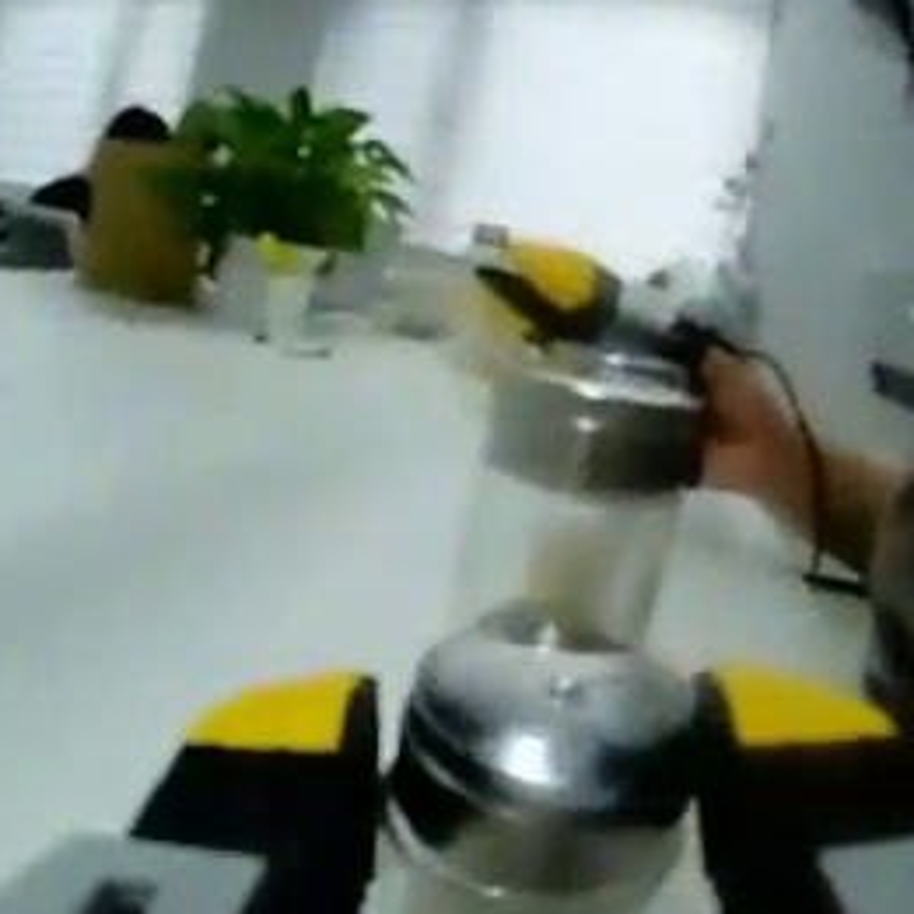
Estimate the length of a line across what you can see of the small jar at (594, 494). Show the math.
True span ≈ 5.1 cm
Edges: (481, 469), (675, 513)
Apparent span = √((675 - 481)² + (513 - 469)²) = 199 px
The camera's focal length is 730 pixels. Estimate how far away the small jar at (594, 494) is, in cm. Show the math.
Depth = focal length · true span / apparent span = 730 · 5.1 / 199 = 18.7 cm
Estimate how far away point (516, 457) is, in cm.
17.7
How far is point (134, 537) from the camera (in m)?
0.286
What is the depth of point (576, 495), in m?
0.171
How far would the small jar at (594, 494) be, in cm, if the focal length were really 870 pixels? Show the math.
Depth = focal length · true span / apparent span = 870 · 5.1 / 199 = 22.3 cm
